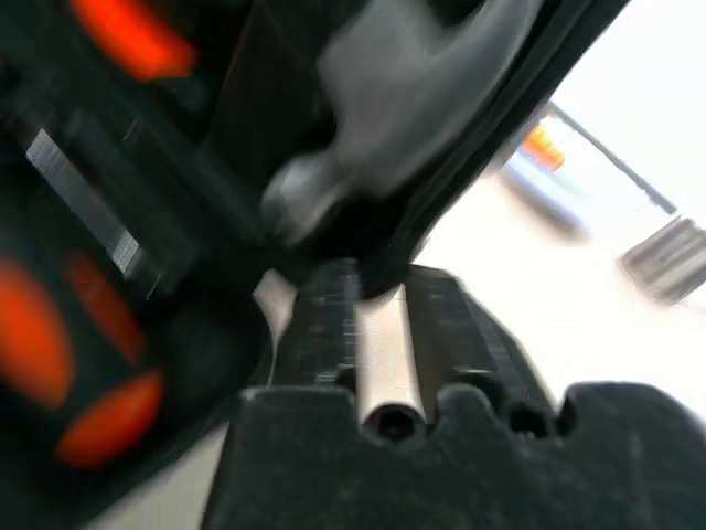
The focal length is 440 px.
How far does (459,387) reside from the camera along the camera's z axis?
63 mm

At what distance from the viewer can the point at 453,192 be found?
0.388ft

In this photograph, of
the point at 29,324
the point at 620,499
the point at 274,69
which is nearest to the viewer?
the point at 620,499

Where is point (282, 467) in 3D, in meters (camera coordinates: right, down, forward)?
(-0.008, 0.025, 0.052)

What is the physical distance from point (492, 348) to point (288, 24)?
10.7 centimetres

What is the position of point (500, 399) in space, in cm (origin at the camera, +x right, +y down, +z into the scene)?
(2.5, 2.3, 7.1)

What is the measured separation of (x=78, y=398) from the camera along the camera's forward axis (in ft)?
0.366

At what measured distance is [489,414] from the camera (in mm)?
58

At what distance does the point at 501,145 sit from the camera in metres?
0.114

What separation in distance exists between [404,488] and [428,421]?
0.026 m

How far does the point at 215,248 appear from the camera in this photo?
0.468ft

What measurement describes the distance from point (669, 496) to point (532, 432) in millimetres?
18

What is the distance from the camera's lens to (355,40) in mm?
118

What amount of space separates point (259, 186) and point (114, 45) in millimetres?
71

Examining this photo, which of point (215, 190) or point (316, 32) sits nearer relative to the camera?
point (316, 32)

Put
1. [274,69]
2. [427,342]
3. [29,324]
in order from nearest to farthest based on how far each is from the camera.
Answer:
[427,342] < [29,324] < [274,69]

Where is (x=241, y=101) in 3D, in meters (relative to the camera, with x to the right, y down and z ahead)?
(-0.035, -0.053, 0.144)

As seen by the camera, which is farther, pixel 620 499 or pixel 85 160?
pixel 85 160

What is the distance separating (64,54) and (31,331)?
0.098 meters

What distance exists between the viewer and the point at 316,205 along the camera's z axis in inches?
5.03

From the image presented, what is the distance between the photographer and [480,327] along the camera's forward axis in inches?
3.31

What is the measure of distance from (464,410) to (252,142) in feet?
0.381

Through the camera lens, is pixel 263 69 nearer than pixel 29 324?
No
